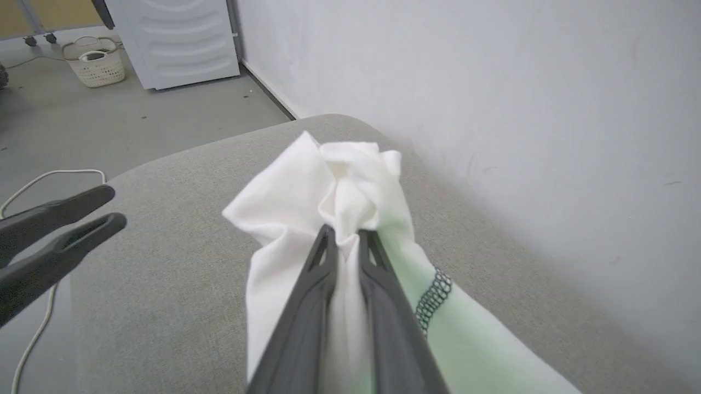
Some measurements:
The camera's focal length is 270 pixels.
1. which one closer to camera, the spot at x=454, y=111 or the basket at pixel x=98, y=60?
The spot at x=454, y=111
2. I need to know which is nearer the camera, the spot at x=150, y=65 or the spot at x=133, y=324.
The spot at x=133, y=324
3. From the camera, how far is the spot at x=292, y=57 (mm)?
1003 millimeters
